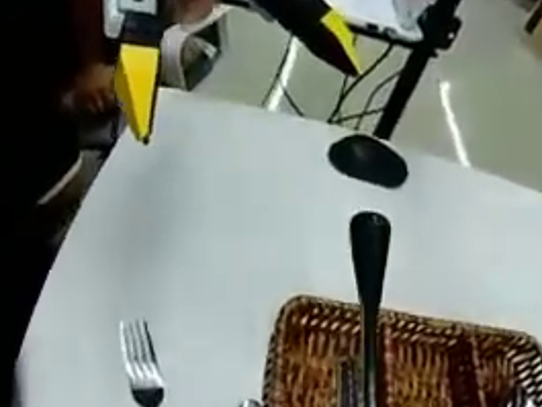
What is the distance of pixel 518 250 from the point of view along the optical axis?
19.57 inches

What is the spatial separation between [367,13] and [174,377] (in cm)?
47.8

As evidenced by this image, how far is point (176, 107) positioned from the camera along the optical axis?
0.555m

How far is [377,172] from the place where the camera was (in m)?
0.517

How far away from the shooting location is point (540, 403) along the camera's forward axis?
30.2 centimetres

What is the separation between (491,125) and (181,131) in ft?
8.444

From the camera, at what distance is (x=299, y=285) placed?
398 millimetres

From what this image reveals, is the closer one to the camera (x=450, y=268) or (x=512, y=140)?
(x=450, y=268)

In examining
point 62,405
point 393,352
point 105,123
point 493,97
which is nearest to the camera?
point 62,405

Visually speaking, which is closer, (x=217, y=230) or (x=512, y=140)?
(x=217, y=230)

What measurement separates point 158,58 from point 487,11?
5836 mm

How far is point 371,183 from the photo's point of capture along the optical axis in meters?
0.520

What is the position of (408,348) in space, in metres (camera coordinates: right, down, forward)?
(0.122, 0.130, 0.359)

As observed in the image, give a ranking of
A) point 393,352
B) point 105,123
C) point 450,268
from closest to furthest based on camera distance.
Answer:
point 393,352
point 450,268
point 105,123

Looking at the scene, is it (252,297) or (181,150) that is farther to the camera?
(181,150)

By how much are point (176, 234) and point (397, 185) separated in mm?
276

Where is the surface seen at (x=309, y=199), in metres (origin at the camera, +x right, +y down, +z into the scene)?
(0.043, -0.005, 0.481)

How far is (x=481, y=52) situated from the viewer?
3.536 m

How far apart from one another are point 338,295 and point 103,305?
0.712 feet

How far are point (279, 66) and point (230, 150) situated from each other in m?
1.899

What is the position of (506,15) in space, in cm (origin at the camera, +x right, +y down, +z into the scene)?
(299.4, -271.4, 488.0)

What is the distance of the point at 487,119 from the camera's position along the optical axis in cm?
258.2

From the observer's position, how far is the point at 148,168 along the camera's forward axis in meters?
0.469
